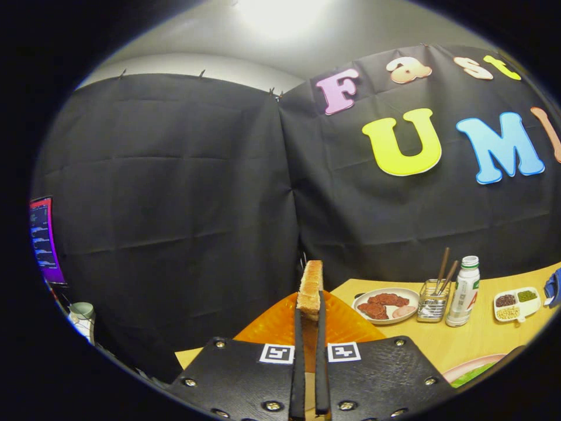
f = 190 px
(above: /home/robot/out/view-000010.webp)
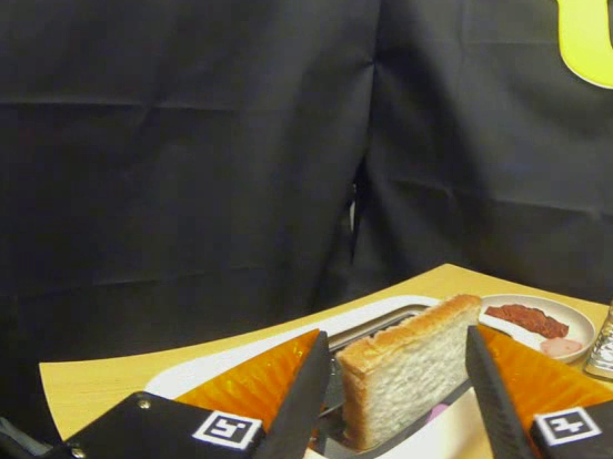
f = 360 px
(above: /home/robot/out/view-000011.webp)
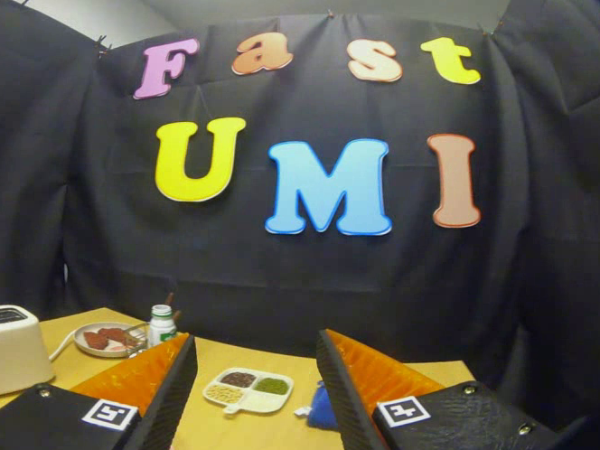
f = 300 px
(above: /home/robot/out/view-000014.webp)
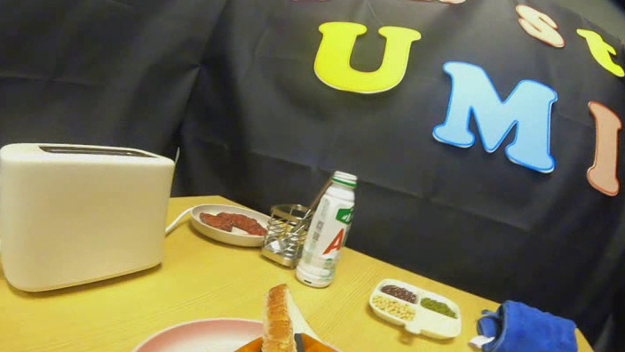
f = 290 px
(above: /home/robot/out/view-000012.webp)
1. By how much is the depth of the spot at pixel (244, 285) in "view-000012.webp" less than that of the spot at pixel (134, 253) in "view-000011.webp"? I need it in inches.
11.6
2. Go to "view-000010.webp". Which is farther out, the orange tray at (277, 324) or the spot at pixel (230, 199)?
spot at pixel (230, 199)
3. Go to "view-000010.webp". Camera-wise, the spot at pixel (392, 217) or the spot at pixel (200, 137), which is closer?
spot at pixel (392, 217)
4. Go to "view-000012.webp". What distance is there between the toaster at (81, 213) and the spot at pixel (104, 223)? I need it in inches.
1.3
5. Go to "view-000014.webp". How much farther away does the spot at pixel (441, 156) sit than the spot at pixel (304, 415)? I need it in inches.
15.5
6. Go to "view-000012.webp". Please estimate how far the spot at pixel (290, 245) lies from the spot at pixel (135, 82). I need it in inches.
33.8
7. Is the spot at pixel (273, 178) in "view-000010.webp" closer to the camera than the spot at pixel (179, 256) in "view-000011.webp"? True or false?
false
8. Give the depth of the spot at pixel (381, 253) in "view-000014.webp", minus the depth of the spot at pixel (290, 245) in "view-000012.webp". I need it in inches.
13.5
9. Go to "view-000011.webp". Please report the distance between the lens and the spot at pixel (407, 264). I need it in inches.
35.4
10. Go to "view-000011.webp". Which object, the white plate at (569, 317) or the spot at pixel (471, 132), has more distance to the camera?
spot at pixel (471, 132)
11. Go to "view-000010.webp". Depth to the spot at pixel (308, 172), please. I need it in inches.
39.5
